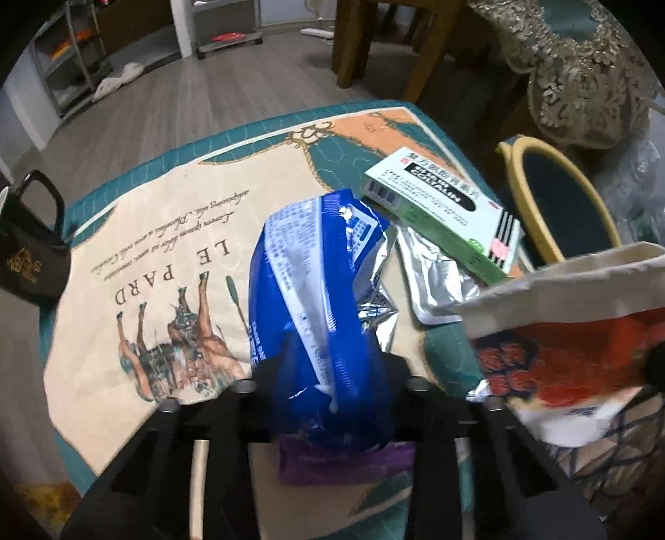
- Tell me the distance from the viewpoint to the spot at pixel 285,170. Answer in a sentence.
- Relative to the camera, the spot at pixel 285,170 sits at a depth of 20.8 cm.
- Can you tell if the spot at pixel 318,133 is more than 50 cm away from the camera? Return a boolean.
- false
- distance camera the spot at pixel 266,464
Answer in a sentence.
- Measured from the camera, the spot at pixel 266,464 is 12.3 cm away.
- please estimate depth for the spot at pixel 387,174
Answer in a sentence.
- In camera coordinates, the spot at pixel 387,174 has a depth of 17.7 cm.
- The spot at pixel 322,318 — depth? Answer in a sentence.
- The camera sees the spot at pixel 322,318 at a depth of 10.1 cm.
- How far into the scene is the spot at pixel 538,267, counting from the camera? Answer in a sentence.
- From the viewpoint of this photo, the spot at pixel 538,267 is 18.7 cm away.
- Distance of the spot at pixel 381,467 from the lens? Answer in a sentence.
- The spot at pixel 381,467 lies at roughly 10.4 cm from the camera.
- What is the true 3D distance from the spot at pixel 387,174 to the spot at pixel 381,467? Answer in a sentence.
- The distance of the spot at pixel 387,174 from the spot at pixel 381,467 is about 19.0 cm.
